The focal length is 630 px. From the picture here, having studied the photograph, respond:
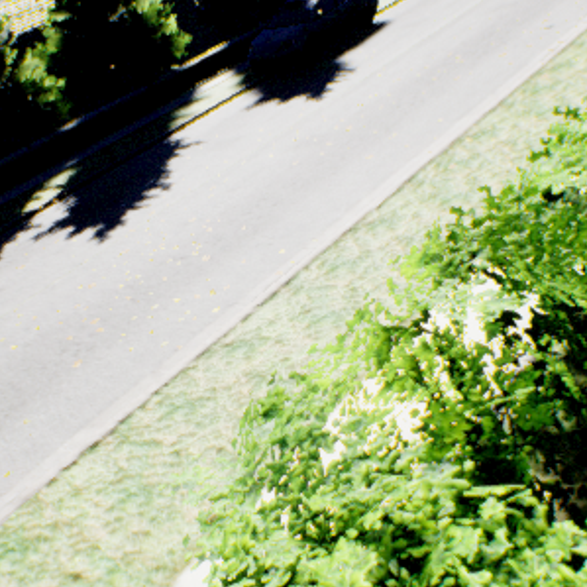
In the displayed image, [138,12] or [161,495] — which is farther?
[138,12]

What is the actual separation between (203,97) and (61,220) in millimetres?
7715

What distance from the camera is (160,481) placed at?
5.23 meters

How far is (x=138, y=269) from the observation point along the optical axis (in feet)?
31.1

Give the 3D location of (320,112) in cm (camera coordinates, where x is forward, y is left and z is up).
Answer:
(1376, -54, 391)

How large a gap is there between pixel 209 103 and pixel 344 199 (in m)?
9.94

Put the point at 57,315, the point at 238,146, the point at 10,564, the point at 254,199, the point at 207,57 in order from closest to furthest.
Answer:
the point at 10,564, the point at 57,315, the point at 254,199, the point at 238,146, the point at 207,57

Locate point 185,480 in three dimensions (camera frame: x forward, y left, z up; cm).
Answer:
(289, 51, -87)

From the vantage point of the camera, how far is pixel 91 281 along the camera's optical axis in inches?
380

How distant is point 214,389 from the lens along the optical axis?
613 cm

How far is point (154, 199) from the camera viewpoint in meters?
12.2

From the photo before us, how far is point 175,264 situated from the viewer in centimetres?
926

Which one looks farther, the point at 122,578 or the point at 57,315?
the point at 57,315

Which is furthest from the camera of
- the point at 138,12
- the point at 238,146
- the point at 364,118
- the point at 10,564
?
the point at 138,12

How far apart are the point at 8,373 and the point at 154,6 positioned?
15024 millimetres

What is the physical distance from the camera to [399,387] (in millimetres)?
3879

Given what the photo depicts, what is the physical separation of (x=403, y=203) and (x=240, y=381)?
3.67m

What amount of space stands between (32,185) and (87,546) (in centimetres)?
1354

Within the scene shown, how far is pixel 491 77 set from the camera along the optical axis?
12207 millimetres

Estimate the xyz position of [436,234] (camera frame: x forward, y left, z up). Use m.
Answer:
(4.09, -0.89, 0.37)

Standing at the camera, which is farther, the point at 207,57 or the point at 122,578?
the point at 207,57

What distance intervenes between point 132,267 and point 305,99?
7545mm

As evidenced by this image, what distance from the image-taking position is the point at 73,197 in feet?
47.0
